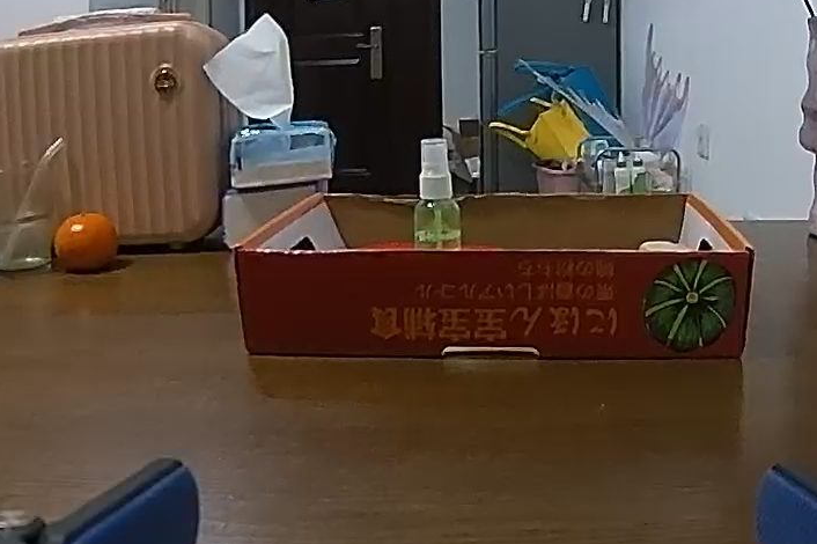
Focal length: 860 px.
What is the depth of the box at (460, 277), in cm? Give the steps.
True span ≈ 32.0 cm
Edge pixels: (236, 277), (751, 277)
Span in the image = 751 - 236 = 515 px
Depth = focal length · true span / span in the image = 860 · 32.0 / 515 = 53.4 cm
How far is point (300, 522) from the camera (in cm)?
34.4
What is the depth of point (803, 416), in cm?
44.1
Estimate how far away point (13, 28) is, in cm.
273.0
